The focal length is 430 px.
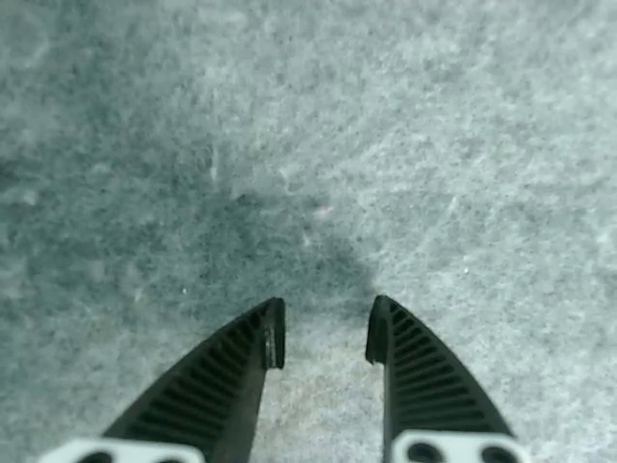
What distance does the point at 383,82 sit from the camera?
0.127m

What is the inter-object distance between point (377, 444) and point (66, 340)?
0.337ft

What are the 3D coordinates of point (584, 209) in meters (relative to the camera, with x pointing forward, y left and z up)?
(0.129, -0.079, 0.007)

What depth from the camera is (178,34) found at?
128 mm

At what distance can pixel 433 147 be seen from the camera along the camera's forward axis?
128mm

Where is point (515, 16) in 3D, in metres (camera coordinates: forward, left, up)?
(0.124, -0.057, 0.062)

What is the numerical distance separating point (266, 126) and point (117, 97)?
4.5 centimetres

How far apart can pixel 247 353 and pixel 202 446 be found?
28 millimetres

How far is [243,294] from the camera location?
13.3 centimetres

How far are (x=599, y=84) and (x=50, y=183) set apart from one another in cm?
16.5

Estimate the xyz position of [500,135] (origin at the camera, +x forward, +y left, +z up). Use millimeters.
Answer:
(127, -54, 28)

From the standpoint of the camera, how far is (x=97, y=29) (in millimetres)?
128

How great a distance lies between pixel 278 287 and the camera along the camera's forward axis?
5.24 inches

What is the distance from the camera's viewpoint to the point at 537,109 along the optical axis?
12.6 cm

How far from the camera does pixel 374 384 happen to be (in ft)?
0.445

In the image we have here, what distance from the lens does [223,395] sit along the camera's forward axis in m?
0.089

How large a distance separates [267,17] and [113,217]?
0.247 ft

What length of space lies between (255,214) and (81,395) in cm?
7.9
